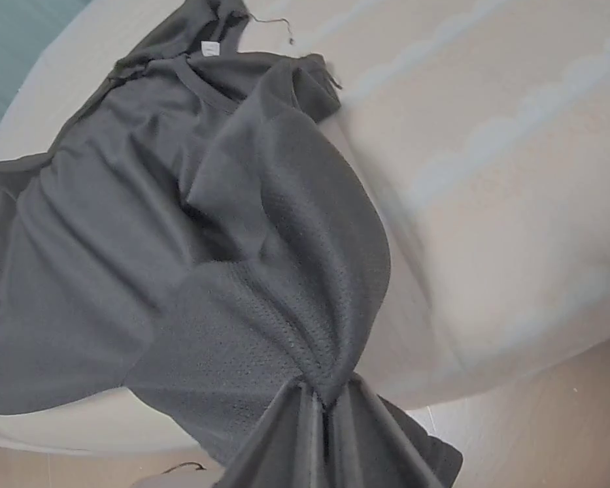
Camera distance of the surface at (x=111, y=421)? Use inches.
Roughly 7.9 inches.
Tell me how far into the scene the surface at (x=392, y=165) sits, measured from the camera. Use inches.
Estimated at 5.9 inches.
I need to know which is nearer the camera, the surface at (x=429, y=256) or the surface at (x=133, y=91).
The surface at (x=429, y=256) is nearer.
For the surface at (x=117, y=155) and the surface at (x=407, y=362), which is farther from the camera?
That would be the surface at (x=117, y=155).
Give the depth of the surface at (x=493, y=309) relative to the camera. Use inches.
It's roughly 4.7 inches from the lens.
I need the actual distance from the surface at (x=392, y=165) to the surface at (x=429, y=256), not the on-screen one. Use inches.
It comes to 1.8 inches.
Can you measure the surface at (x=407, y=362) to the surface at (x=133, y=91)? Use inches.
Somewhere around 14.1 inches.
